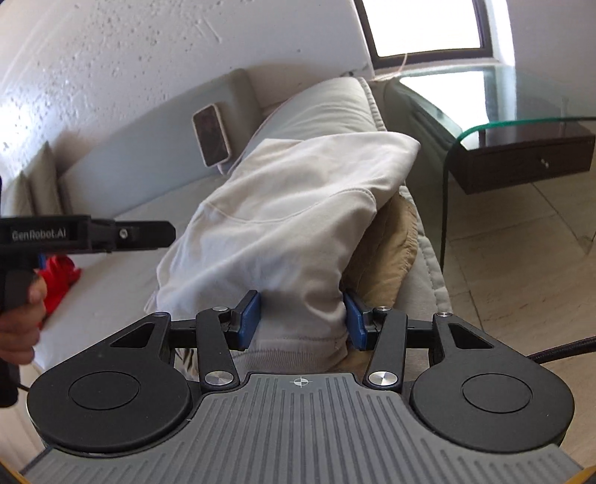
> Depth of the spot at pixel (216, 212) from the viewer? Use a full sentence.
Along the camera's viewing axis, the spot at pixel (216, 212) is 20.9 cm out.
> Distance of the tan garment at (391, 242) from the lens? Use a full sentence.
In this image, the depth of the tan garment at (391, 242) is roughly 17.7 cm.
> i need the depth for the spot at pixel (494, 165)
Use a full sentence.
The spot at pixel (494, 165) is at a depth of 40.9 cm.
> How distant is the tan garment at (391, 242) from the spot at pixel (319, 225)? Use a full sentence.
The real-world distance between the spot at pixel (319, 225) and the tan garment at (391, 242) is approximately 6.9 cm.
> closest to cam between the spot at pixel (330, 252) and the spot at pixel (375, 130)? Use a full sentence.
Comparing the spot at pixel (330, 252) and the spot at pixel (375, 130), the smaller distance from the camera belongs to the spot at pixel (330, 252).
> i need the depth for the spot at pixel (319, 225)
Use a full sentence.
Along the camera's viewing axis, the spot at pixel (319, 225) is 13.2 cm out.
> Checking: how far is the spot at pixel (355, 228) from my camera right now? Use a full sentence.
From where the picture was taken, the spot at pixel (355, 228) is about 13.5 cm away.
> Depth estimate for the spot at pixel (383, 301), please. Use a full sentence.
The photo places the spot at pixel (383, 301) at a depth of 14.7 cm.
